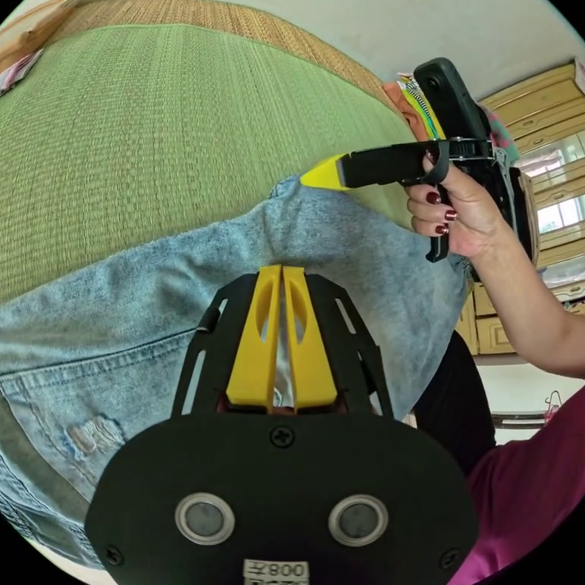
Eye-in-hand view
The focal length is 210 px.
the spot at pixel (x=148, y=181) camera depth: 244 millimetres.
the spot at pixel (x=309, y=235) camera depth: 359 millimetres.
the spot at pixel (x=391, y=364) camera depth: 472 millimetres.
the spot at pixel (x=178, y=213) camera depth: 267 millimetres.
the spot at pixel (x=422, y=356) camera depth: 564 millimetres.
